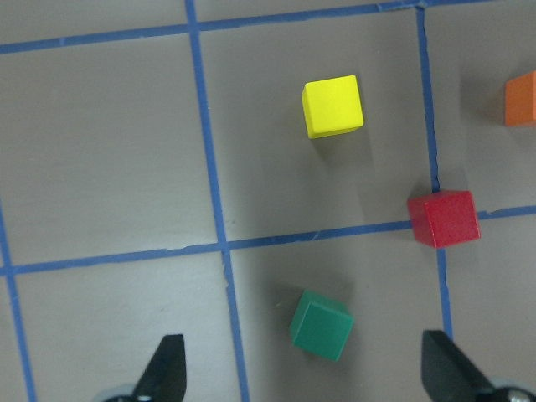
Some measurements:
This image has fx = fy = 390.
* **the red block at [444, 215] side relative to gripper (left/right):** Right.
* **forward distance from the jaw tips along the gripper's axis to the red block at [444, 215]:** 228 mm.
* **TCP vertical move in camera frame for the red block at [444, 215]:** Up.
